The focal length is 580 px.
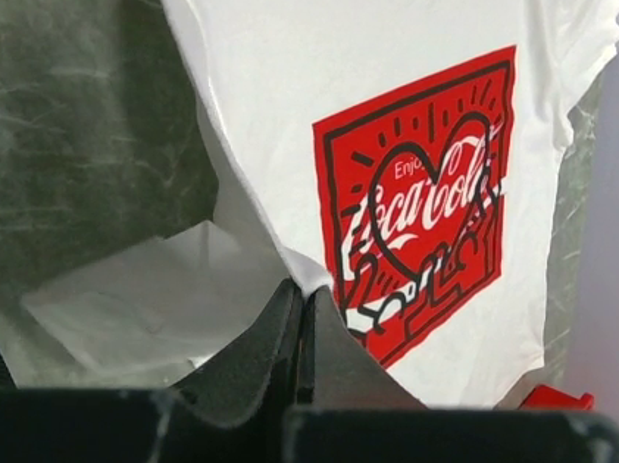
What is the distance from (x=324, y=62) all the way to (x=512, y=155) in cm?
29.1

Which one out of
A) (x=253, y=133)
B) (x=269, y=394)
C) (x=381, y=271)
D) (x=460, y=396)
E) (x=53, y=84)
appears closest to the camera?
(x=269, y=394)

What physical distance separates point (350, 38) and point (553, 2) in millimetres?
275

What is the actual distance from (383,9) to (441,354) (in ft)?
1.197

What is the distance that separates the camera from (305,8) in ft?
1.114

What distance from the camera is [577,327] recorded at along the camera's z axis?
88.0 cm

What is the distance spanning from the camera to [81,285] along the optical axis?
0.283 meters

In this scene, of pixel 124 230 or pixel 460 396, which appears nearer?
pixel 124 230

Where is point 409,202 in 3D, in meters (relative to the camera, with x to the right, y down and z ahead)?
(0.083, -0.024, 0.475)

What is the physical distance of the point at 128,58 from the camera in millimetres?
278

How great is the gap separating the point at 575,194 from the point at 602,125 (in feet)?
0.306

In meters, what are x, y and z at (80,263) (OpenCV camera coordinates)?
(-0.116, 0.016, 0.295)

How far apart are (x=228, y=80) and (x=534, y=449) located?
308 mm

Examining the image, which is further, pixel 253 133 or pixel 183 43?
pixel 253 133

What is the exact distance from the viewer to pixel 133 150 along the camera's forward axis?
29.5 centimetres

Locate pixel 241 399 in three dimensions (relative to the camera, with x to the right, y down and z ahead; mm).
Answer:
(-9, 22, 76)

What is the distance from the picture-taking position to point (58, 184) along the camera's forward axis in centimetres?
27.4

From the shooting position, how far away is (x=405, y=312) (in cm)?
52.5

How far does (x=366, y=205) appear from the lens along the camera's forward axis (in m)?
0.436

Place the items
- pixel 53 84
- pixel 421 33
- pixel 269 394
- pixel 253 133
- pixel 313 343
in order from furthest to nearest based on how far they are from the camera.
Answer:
pixel 421 33 > pixel 253 133 > pixel 53 84 > pixel 313 343 > pixel 269 394

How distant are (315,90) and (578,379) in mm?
781

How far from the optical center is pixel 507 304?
682mm
